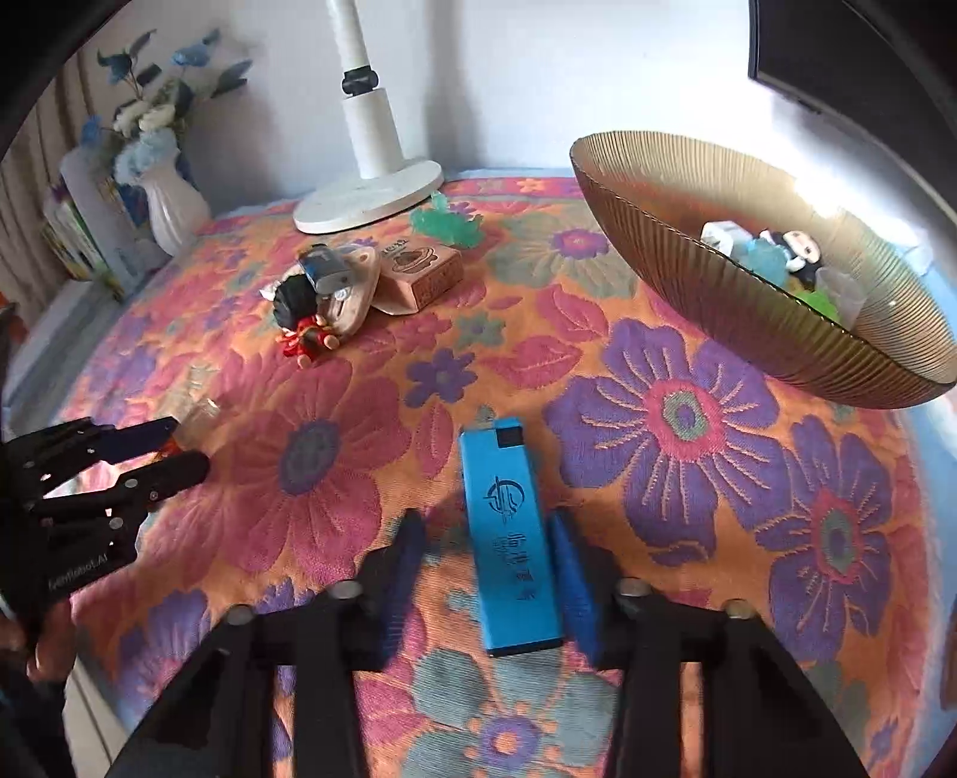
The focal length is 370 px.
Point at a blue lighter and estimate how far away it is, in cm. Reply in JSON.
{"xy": [509, 547], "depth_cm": 9.7}
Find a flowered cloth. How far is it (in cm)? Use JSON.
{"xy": [722, 485], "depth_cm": 11.7}
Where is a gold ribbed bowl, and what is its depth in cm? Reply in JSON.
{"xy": [652, 190], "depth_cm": 21.6}
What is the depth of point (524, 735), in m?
0.08
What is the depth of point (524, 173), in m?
0.30
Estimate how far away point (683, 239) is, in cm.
9.2
